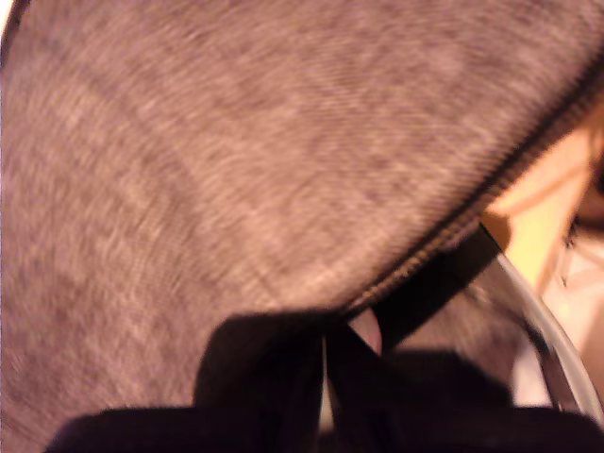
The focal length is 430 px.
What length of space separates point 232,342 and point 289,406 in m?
0.030

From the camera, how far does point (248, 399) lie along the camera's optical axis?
0.081m

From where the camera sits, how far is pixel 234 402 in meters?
0.079

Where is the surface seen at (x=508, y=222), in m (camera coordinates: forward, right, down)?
(0.384, 0.179, -0.008)

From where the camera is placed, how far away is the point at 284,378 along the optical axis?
0.090 m

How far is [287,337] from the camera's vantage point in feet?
0.337

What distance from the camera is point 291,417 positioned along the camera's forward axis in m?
0.080

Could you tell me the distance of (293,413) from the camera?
0.082 m

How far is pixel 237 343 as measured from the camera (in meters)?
0.104

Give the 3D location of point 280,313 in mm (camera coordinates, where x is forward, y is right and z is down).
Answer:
(101, -7, 20)

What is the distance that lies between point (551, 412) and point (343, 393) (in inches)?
1.73

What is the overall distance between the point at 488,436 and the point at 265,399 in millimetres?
42

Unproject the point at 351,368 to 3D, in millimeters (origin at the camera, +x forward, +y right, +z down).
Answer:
(94, 9, 30)

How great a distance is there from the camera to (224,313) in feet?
0.351

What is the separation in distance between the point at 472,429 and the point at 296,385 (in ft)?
0.137

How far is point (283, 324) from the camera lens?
0.102 metres
